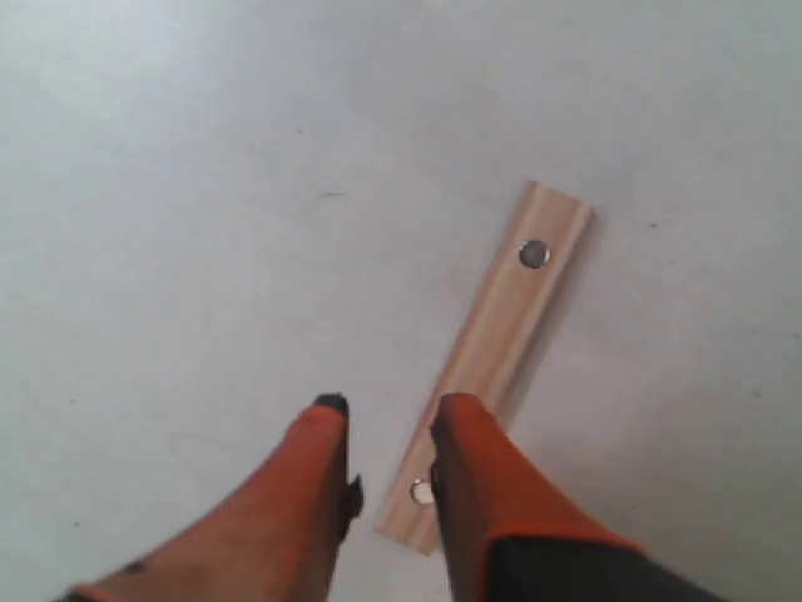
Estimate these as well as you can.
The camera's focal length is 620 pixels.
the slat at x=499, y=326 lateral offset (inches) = right: 1
